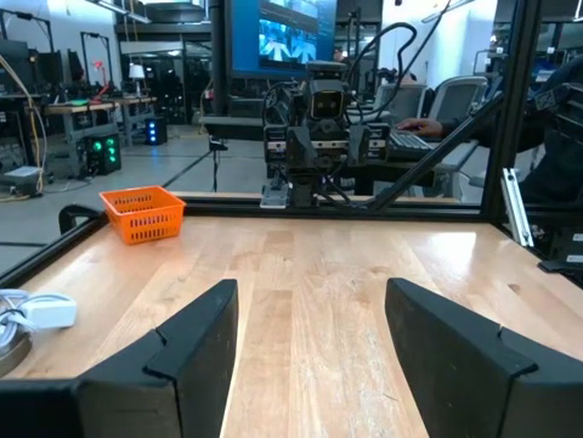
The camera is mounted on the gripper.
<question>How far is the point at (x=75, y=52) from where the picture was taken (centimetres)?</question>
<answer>452.7 cm, roughly.</answer>
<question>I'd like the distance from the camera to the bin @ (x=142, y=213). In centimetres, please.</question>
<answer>Roughly 61.6 cm.</answer>
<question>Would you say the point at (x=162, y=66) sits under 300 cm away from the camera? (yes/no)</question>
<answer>no</answer>
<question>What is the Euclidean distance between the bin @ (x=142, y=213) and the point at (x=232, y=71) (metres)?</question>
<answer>That's roughly 0.681 m.</answer>
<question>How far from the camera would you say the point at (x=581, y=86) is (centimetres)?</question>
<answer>Roughly 85.9 cm.</answer>
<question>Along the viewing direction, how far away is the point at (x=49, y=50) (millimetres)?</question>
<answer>I'd say 4449 mm.</answer>
